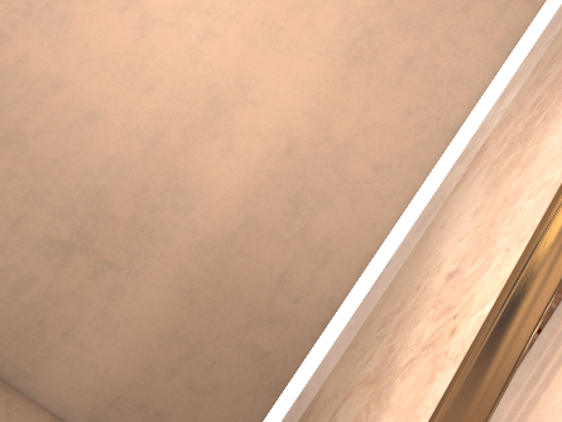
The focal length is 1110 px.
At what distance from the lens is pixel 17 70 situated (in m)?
5.91

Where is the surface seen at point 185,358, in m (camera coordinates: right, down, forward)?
(-0.51, 0.78, 5.86)

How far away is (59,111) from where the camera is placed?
19.4 ft

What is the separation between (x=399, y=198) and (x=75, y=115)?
1.80 m

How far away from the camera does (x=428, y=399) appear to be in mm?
3476

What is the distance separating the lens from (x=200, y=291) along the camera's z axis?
5899mm

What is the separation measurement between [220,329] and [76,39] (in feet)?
5.62

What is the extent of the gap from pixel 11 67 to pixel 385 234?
2174 millimetres

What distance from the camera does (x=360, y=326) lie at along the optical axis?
216 inches

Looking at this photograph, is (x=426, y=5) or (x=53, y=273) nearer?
(x=53, y=273)

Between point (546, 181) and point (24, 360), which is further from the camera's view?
point (24, 360)

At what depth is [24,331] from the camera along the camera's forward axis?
5.78m

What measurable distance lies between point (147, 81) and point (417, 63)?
4.86 feet

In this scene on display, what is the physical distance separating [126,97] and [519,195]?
2.55m

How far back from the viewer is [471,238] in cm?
445

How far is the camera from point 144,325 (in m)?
5.85

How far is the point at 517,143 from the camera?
15.9ft

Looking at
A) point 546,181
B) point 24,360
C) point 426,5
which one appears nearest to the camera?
point 546,181

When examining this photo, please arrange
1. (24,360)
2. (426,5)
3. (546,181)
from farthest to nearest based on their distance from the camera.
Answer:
(426,5)
(24,360)
(546,181)

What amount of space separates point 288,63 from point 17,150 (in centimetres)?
152

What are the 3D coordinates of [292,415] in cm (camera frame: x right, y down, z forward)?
(6, 105, 567)

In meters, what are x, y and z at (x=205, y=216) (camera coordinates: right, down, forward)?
(-0.40, 0.03, 5.94)
